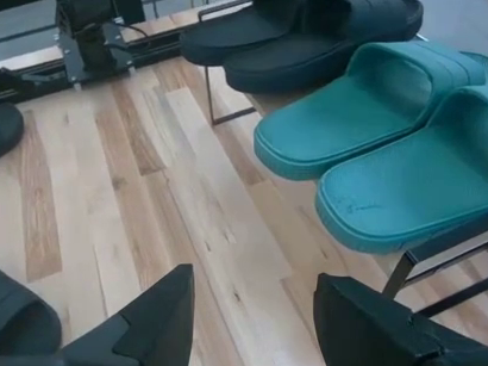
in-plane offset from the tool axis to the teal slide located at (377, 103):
0.142 metres to the right; 0.023 metres up
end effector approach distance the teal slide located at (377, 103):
0.284 metres
